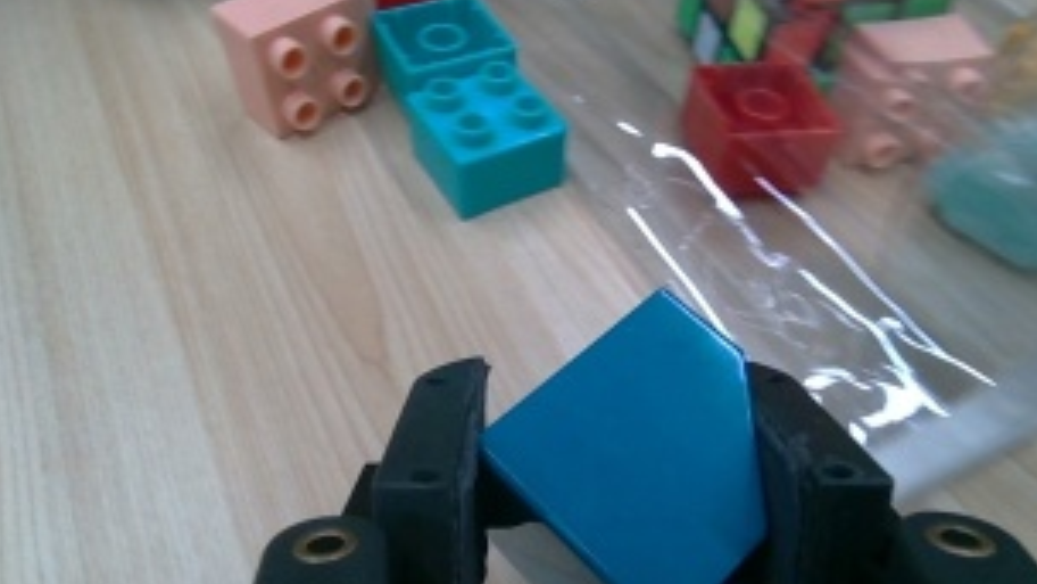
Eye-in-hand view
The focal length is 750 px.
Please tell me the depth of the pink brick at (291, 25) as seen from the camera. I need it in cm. Roughly 18.9 centimeters
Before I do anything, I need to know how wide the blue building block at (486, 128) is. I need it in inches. Roughly 1.4 inches
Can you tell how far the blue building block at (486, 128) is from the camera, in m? Roughly 0.182 meters
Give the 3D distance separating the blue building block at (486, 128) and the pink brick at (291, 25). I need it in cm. Roughly 5.8 centimeters
